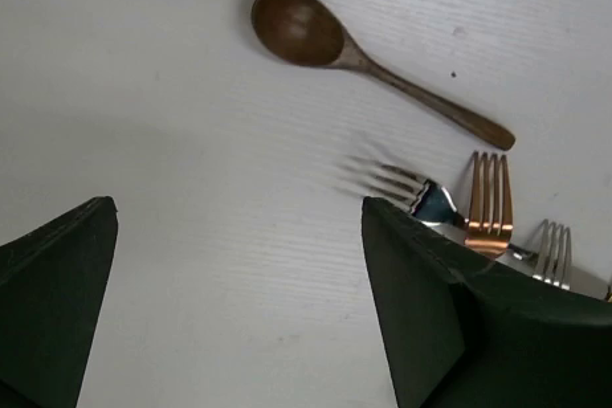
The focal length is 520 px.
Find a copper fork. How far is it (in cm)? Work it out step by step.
Position in the image: (492, 207)
Endpoints: (470, 204), (511, 207)
Span in pixels = √((511 - 470)² + (207 - 204)²) = 41 px
Physical span ≈ 2.4 cm
Distance = focal length × physical span / span in pixels = 520 × 2.4 / 41 = 30.4 cm
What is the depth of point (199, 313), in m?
0.286
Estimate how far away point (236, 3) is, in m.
0.246
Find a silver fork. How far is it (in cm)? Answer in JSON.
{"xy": [553, 269], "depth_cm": 30.6}
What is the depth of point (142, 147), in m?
0.257
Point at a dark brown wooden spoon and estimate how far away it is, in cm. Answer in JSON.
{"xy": [294, 25], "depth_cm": 23.3}
